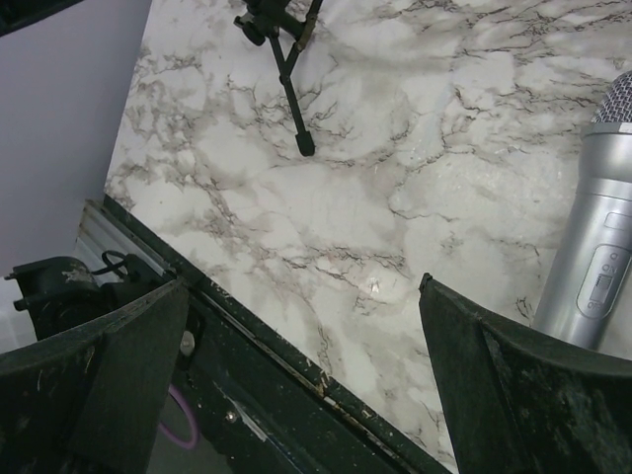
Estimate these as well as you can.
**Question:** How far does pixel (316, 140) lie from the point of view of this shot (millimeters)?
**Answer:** around 355 millimetres

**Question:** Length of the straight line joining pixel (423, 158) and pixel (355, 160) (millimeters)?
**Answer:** around 61 millimetres

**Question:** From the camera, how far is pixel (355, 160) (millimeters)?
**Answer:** around 327 millimetres

